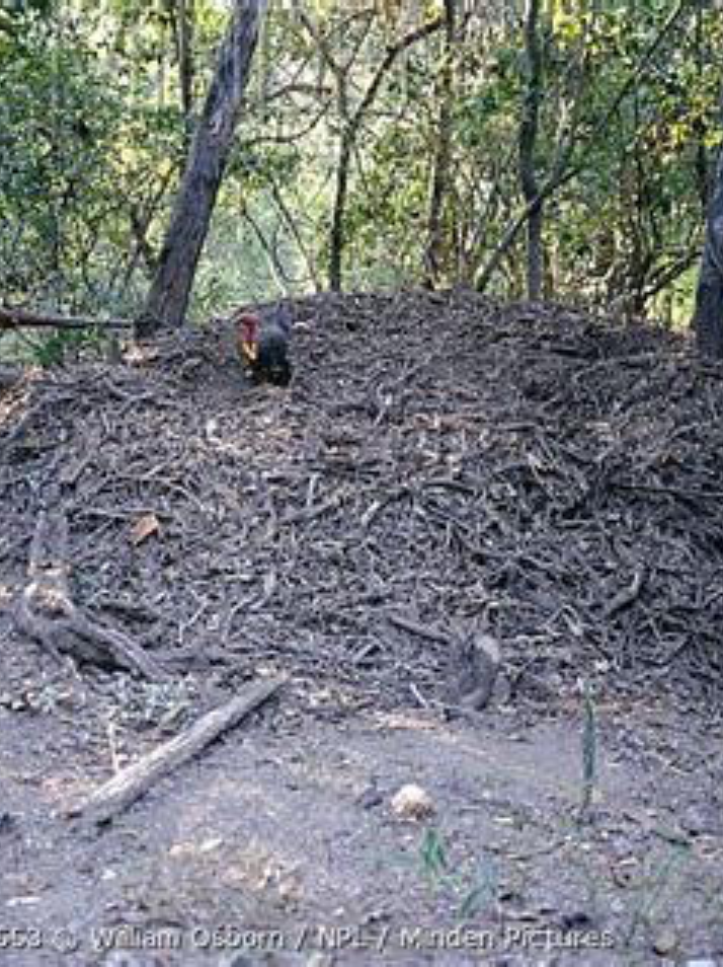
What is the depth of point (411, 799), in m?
3.84
